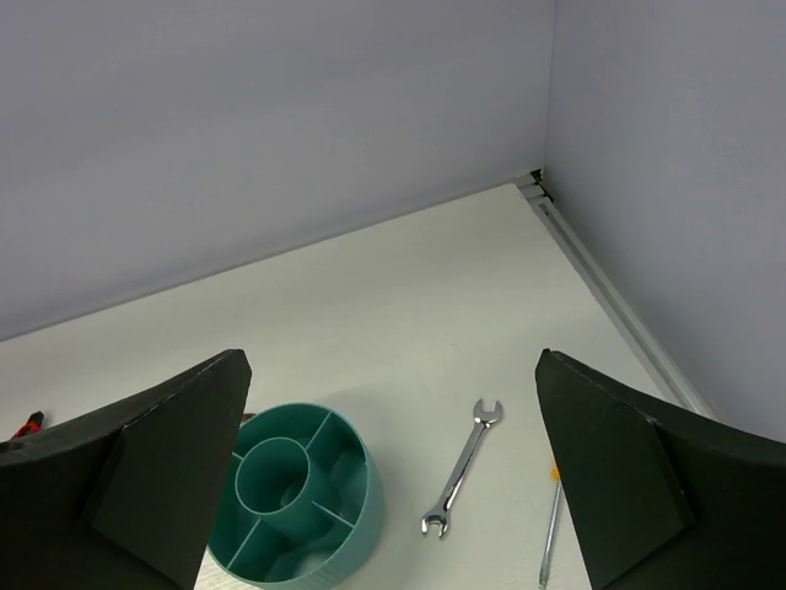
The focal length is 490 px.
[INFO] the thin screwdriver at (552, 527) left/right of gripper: Right
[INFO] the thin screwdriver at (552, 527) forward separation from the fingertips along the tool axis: 41 mm
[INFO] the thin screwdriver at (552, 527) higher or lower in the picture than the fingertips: Lower
